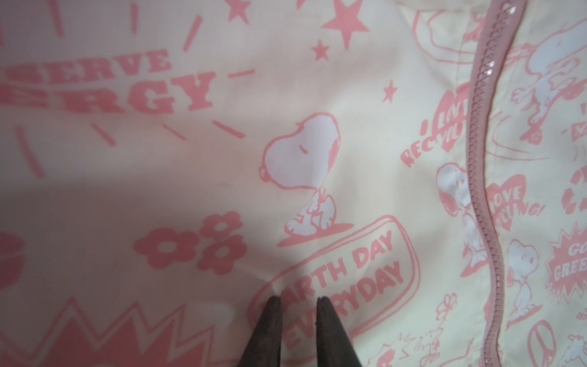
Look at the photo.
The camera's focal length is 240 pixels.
How far are the surface at (131, 301) and the surface at (232, 116) from each other? Answer in a sentence. -> distance from the surface at (131, 301) to the surface at (232, 116) is roughly 5.8 centimeters
Depth reading at the surface at (32, 21)? Answer in a sentence. -> In this image, the depth of the surface at (32, 21) is roughly 6.2 centimeters.
How far is the surface at (243, 115) from where the picture was taken? Answer in a sentence. -> The depth of the surface at (243, 115) is 7.5 centimeters.
